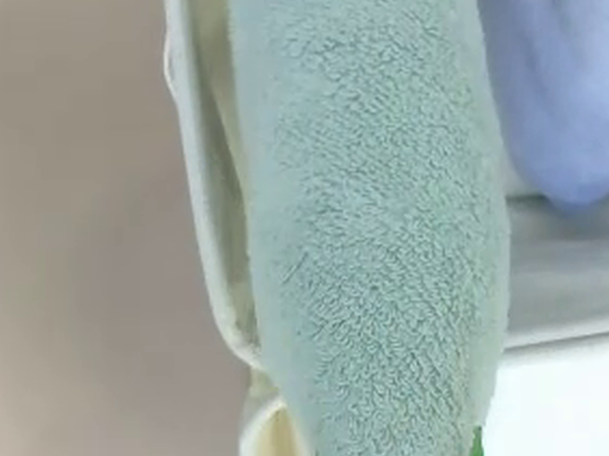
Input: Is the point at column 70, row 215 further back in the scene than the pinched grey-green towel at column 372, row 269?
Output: Yes
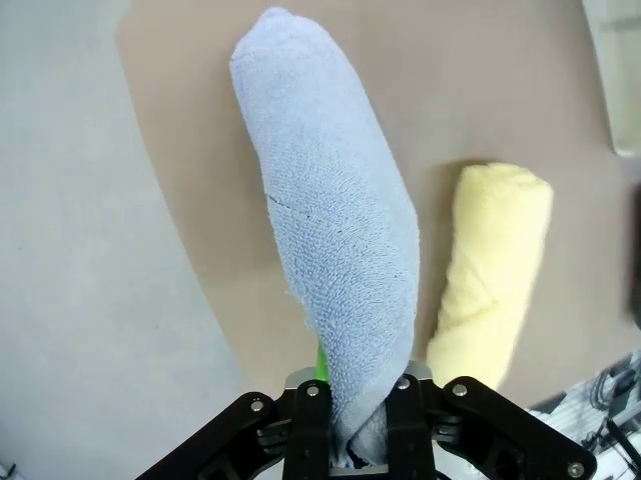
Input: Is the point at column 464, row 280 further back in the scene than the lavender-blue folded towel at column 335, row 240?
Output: Yes
